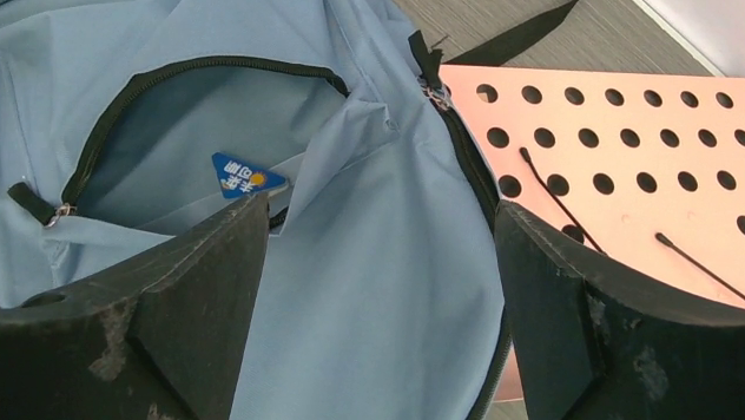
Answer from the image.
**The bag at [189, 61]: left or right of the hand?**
left

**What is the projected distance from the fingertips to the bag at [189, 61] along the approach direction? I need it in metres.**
approximately 0.113m

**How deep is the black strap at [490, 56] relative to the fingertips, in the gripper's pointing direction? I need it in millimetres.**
approximately 290mm

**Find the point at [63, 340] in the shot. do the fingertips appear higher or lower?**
higher

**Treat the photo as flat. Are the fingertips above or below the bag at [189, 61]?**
below

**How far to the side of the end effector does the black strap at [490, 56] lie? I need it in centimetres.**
9.8cm to the right

